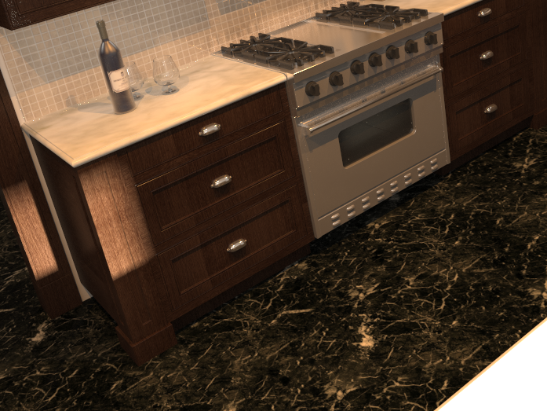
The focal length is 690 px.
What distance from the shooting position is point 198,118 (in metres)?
2.69

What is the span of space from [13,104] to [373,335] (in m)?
1.73

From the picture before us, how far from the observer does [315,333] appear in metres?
2.81

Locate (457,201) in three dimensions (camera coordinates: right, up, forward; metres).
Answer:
(0.92, 0.02, 3.46)

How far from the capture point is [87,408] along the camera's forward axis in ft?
8.90

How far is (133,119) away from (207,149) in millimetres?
311

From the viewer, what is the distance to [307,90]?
287cm

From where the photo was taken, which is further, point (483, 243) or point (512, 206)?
point (512, 206)

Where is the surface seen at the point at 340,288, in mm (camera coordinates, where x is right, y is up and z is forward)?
(291, -350, 3036)

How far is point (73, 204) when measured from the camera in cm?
277

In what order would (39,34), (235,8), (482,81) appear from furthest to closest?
(482,81)
(235,8)
(39,34)

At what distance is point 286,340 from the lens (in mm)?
2812

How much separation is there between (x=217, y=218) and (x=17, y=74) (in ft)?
3.31

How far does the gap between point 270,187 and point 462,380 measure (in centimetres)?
109

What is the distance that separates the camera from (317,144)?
3.05m

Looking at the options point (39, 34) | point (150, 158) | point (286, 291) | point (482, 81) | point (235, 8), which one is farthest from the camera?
point (482, 81)

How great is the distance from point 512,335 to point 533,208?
0.90 m

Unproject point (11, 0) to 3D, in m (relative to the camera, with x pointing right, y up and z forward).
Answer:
(-0.94, 0.73, 2.45)

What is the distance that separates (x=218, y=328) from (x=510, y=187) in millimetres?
1625

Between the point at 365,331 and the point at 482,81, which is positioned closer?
the point at 365,331

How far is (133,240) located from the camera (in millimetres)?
2681

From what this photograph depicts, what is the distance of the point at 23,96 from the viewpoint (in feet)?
9.44

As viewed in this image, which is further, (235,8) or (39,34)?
(235,8)
